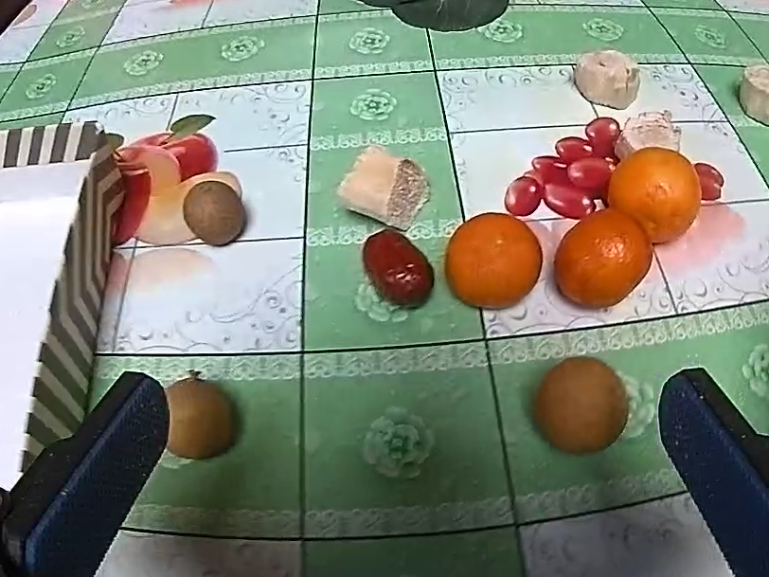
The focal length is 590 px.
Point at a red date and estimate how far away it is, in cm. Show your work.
Location: (397, 269)
Edges: (372, 234), (423, 303)
Span in the image = √((423 − 372)² + (303 − 234)²) = 86 px
True span ≈ 2.8 cm
Depth = focal length × true span / span in the image = 590 × 2.8 / 86 = 19.2 cm
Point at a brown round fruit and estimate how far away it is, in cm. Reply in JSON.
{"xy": [581, 405], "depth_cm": 14.5}
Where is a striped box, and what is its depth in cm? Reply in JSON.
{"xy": [82, 248], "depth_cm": 17.6}
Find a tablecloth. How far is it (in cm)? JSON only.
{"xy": [376, 40], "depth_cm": 29.1}
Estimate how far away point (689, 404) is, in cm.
9.6
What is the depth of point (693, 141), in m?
0.238
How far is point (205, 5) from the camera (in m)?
0.327
